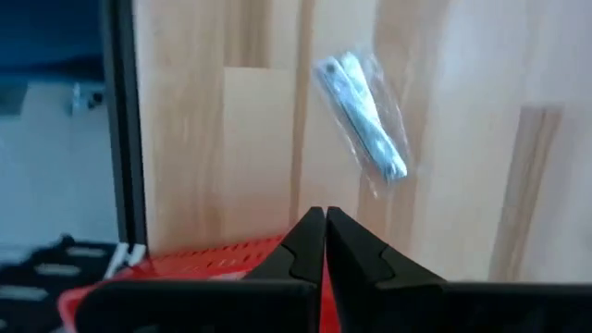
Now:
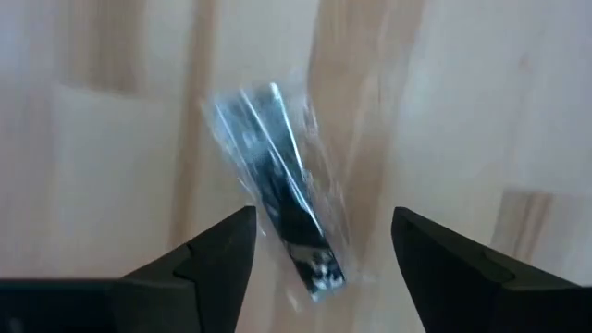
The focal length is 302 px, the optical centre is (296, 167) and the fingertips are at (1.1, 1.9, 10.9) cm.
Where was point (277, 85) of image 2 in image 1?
[355, 50]
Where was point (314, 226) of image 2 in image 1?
[385, 137]
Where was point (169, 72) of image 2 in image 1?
[286, 50]
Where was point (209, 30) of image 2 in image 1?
[309, 20]
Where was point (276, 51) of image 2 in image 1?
[352, 28]
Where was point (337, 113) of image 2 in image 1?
[394, 64]
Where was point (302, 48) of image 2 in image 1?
[369, 24]
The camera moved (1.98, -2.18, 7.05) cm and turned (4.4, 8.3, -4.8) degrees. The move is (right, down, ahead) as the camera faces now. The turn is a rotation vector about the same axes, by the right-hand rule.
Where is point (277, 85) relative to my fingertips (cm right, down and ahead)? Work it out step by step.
Same point in image 1: (355, 50)
Lens distortion: small
With the camera's turn undone = (355, 50) rotated by (-4.4, -8.3, 4.8) degrees = (318, 81)
Shift in x = 318 - 277 = 41 px
Pixels from centre = 318 - 296 = 22 px
Depth = (focal length * move right - pixels from centre * move ahead) / shift = (302 * 1.98 - 22 * 7.05) / 41 = (597.96 - 155.1) / 41 = 442.86 / 41 = 10.8 cm
Right of the camera = (x - centre x) * depth / focal length = (277 - 296) * 10.8 / 302 = -0.7 cm
Down from the camera = (y - centre y) * depth / focal length = (85 - 167) * 10.8 / 302 = -2.9 cm
From the fingertips = (right, down, depth) - fingertips = (-0.7, -2.9, 10.8) - (1.1, 1.9, 10.9) = (-1.8, -4.8, -0.1) cm
Between the fingers? no
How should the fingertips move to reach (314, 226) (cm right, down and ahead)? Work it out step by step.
Same point in image 1: (385, 137)
Lens distortion: small
With the camera's turn undone = (385, 137) rotated by (-4.4, -8.3, 4.8) degrees = (340, 166)
Shift in y = 166 - 226 = -60 px
Pixels from centre = 166 - 167 = -1 px
Depth = (focal length * move down - pixels from centre * move ahead) / shift = (302 * (-2.18) - (-1) * 7.05) / (-60) = (-658.36 - (-7.05)) / (-60) = -651.31 / (-60) = 10.9 cm
Right of the camera = (x - centre x) * depth / focal length = (314 - 296) * 10.9 / 302 = 0.6 cm
Down from the camera = (y - centre y) * depth / focal length = (226 - 167) * 10.9 / 302 = 2.1 cm
From the fingertips = (right, down, depth) - fingertips = (0.6, 2.1, 10.9) - (1.1, 1.9, 10.9) = (-0.5, 0.2, 0.0) cm
Between the fingers? yes
